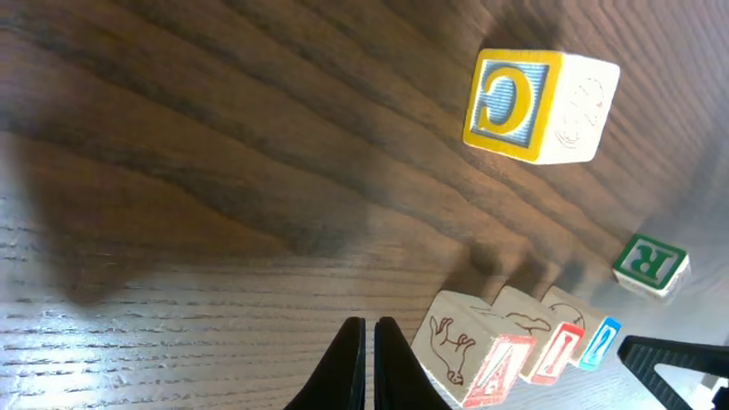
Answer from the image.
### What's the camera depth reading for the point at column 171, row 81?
0.074 m

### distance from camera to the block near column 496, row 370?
0.132 m

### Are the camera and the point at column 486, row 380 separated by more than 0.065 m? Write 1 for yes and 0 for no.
1

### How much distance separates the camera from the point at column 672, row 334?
0.416 m

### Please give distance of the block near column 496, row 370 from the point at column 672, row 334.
0.422 m

